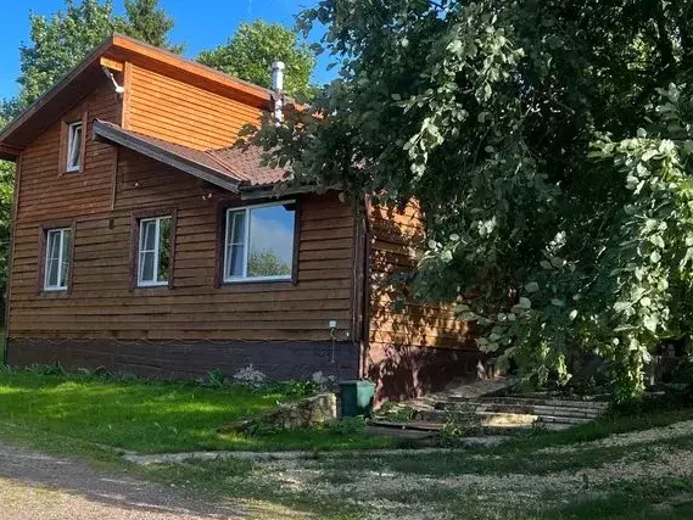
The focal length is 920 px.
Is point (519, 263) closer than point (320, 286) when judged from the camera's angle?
Yes

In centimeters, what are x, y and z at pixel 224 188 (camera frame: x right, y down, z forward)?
(-217, -127, 1641)

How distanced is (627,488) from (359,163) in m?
3.98

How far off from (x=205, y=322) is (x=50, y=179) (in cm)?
693

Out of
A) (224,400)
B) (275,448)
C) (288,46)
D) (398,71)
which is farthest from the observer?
(288,46)

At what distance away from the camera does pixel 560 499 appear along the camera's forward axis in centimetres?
825

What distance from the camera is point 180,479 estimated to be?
29.3 ft

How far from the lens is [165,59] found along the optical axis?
20.9 metres

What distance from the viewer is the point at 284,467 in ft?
32.5

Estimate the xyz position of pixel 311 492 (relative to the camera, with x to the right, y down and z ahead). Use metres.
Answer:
(-0.33, 2.14, 8.42)

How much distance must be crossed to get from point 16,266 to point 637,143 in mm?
19500

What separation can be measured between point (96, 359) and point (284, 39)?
96.6 ft

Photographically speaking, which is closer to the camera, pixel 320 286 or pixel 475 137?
pixel 475 137

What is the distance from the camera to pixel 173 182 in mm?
18534

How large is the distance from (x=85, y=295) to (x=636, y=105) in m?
14.8

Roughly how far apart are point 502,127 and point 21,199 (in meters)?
17.7

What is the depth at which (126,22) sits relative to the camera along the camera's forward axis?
5170cm

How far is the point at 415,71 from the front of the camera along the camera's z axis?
735cm

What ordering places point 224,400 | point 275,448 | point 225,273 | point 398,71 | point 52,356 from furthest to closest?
point 52,356, point 225,273, point 224,400, point 275,448, point 398,71

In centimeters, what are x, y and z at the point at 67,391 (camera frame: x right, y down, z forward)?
(-514, 242, 1674)

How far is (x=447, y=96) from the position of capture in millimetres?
6854

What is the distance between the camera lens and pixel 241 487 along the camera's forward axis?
8576 mm

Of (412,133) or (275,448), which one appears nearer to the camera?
(412,133)
